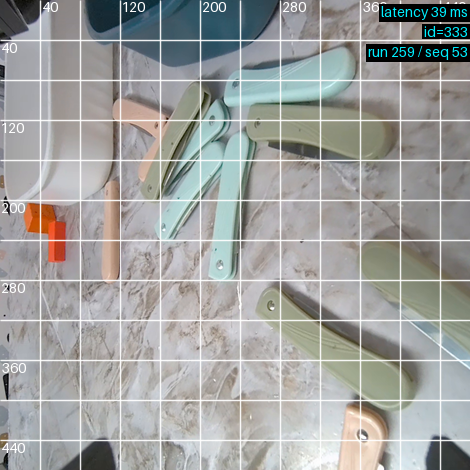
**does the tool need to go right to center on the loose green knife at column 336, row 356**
Yes

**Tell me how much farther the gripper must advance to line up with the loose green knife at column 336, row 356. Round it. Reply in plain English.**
7cm in the pointing direction.

